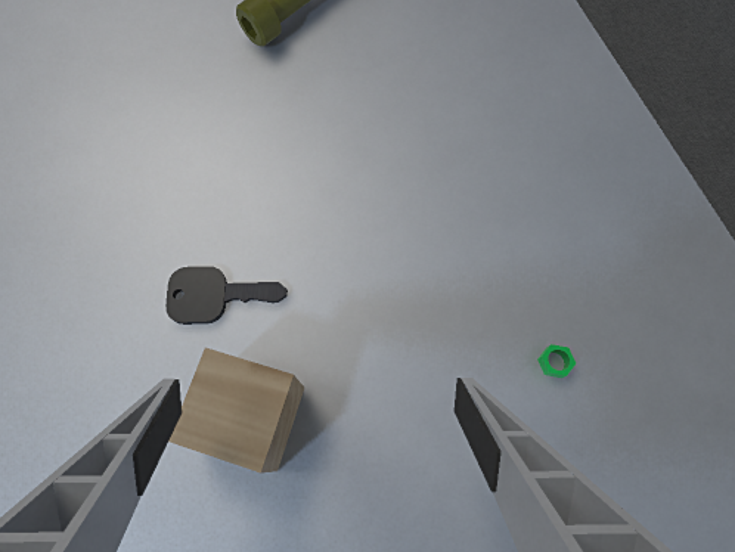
* **tip-to-key offset:** 3.8 cm to the left, 0.6 cm up, 6.3 cm forward.
* **the block axial distance ahead of gripper:** 1.6 cm.
* **nearer to end effector the point at <607, 294> vs the nut:** The nut.
* **gripper tip distance to the point at <489, 55>:** 16.8 cm.
* **fingertip-to-block lateral offset:** 2.3 cm to the left.
* **the block up/down offset (gripper frame):** 1.4 cm down.
